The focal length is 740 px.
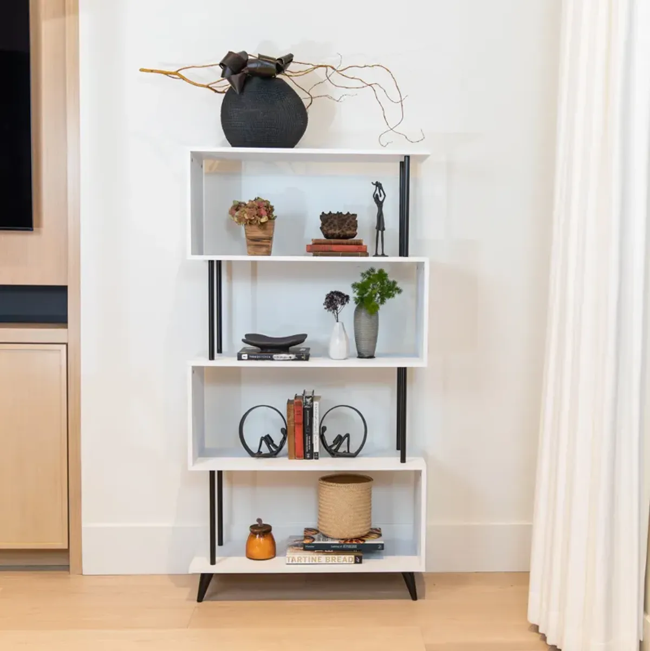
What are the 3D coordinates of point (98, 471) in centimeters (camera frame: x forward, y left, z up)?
(256, 79, -51)

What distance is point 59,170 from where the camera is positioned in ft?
8.39

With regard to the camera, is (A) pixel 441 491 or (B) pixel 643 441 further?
(A) pixel 441 491

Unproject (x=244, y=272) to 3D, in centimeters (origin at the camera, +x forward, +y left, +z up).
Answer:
(255, 28, 18)

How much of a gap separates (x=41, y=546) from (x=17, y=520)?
4.7 inches

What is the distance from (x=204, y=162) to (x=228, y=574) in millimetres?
1423

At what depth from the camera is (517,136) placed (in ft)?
8.35

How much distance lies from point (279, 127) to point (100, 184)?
26.5 inches

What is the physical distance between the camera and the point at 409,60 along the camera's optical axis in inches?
99.1

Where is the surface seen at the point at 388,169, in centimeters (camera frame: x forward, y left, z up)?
(254, -22, 54)

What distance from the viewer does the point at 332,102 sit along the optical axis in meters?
2.52

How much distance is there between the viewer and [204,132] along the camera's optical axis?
98.9 inches

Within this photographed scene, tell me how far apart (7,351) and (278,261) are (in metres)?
0.98

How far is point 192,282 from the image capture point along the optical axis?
254 cm

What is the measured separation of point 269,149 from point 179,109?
1.44 feet

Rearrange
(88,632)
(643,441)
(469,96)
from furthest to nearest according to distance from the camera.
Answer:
(469,96), (88,632), (643,441)

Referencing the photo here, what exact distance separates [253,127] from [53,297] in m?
1.06

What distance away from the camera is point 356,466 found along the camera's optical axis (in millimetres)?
2355

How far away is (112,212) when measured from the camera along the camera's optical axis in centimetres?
252

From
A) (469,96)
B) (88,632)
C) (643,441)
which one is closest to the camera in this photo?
(643,441)

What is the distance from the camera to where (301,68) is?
250 centimetres

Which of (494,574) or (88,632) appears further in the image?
(494,574)

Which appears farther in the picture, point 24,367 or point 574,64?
point 24,367
